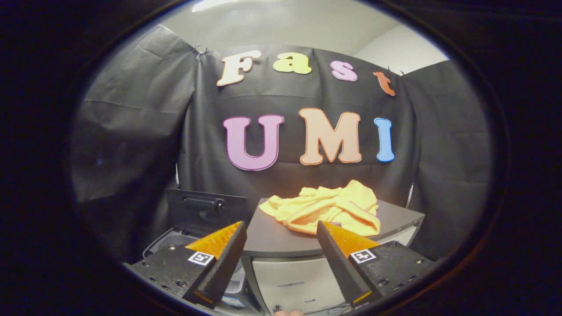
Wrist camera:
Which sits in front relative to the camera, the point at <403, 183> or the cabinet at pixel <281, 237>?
The cabinet at pixel <281, 237>, by the look of it.
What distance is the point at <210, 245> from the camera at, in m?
Close to 0.085 meters.
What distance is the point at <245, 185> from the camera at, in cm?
About 68.7 centimeters from the camera.
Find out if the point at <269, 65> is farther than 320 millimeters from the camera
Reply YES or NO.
YES.
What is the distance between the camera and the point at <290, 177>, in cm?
That's 68.0 centimeters.
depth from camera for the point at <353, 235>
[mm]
Maybe 101 millimeters.
